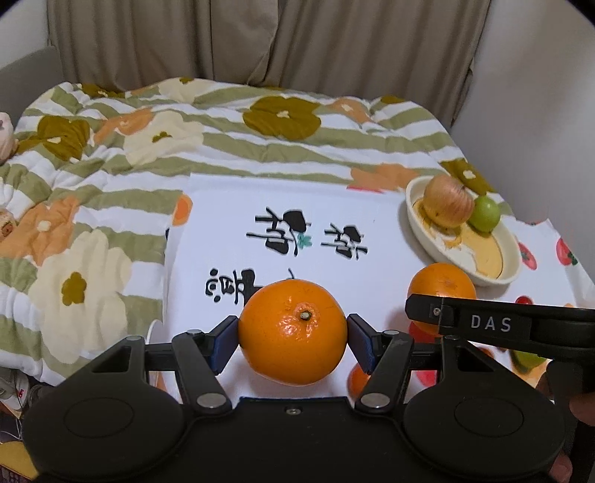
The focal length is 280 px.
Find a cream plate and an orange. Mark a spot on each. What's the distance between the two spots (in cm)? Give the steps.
Cream plate: at (437, 245), depth ≈ 27.5 cm
Orange: at (292, 329), depth ≈ 12.6 cm
Difference across the image ≈ 16.5 cm
Depth difference = 27.5 - 12.6 = 14.9 cm
Straight-line distance = √(difference across the image² + depth difference²) = √(16.5² + 14.9²) = 22.2 cm
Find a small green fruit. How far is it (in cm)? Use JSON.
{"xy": [484, 219], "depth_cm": 33.5}
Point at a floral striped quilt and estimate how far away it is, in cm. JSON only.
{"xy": [93, 181], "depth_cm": 58.8}
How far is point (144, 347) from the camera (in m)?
0.087
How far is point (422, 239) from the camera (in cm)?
29.8
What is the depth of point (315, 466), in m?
0.042
